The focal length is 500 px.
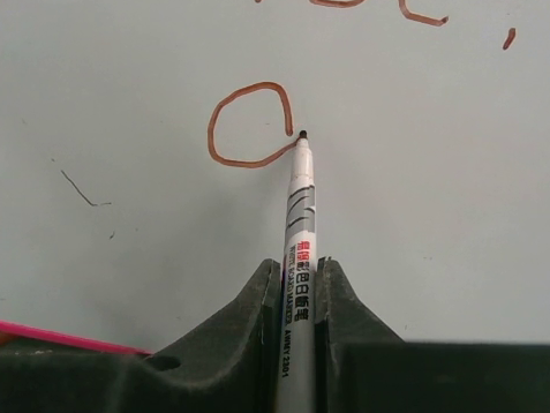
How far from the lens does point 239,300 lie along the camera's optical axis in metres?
0.110

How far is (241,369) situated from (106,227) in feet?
0.547

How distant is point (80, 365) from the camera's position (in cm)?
3.5

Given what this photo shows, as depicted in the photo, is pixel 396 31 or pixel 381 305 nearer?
pixel 396 31

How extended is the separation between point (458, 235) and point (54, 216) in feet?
0.592

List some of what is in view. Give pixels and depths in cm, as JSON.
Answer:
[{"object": "slim marker", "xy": [301, 212], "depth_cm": 16.2}]

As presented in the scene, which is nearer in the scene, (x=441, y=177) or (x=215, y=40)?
(x=215, y=40)

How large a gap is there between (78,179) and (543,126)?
19.7 cm

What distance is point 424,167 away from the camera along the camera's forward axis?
21.4cm

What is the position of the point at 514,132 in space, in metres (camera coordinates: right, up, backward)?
(0.104, 0.032, -0.207)

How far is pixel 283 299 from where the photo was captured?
5.03 inches

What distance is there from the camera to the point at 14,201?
0.215 m

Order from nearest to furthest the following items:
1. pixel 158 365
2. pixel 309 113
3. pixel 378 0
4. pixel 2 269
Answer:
pixel 158 365 → pixel 378 0 → pixel 309 113 → pixel 2 269

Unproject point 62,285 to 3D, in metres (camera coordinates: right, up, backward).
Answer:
(-0.096, -0.036, -0.237)

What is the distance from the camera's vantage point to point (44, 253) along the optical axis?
0.228m

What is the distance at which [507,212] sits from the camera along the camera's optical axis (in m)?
0.226

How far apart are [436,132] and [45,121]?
0.510 ft

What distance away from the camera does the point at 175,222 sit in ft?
0.732
